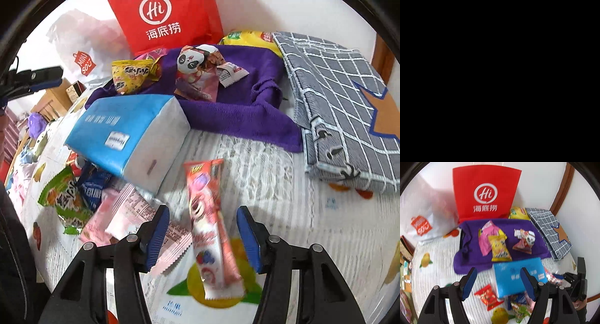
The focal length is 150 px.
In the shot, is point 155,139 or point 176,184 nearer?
point 155,139

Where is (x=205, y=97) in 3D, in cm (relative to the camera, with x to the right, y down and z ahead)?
(0.3, -9.2, 18.1)

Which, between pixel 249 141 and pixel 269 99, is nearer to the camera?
pixel 269 99

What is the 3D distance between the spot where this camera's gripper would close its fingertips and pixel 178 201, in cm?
2.8

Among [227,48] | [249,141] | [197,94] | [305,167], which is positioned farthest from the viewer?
[227,48]

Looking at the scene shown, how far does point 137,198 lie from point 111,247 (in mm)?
63

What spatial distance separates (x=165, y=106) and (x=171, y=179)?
2.80 inches

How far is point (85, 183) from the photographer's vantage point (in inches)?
6.07

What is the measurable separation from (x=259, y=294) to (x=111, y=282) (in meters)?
0.143

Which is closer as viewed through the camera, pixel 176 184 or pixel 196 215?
pixel 196 215

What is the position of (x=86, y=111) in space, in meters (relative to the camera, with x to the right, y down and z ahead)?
(-0.164, -0.082, 0.159)

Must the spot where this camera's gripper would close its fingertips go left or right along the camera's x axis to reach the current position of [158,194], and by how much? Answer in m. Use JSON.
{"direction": "left", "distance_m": 0.046}

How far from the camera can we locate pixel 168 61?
288 millimetres

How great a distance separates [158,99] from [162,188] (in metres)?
0.087

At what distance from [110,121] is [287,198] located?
0.593 ft

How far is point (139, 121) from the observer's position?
0.382ft

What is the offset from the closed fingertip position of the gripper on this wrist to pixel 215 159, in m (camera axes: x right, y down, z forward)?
(0.011, -0.046, 0.021)

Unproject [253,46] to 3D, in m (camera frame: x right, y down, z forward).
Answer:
(0.096, -0.234, 0.211)

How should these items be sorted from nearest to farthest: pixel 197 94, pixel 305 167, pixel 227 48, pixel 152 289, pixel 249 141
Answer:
pixel 152 289 → pixel 305 167 → pixel 249 141 → pixel 197 94 → pixel 227 48

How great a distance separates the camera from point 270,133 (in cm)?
14.2

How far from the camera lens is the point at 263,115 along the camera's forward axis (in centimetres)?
13.0

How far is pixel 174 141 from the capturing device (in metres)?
0.152

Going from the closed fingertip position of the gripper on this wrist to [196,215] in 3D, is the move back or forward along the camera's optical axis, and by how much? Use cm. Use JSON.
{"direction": "back", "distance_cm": 1.8}

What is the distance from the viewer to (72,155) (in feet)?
0.602

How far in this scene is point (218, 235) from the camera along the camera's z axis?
9.8cm

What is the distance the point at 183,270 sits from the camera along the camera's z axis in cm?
10.9

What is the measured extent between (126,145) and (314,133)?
15.6 centimetres
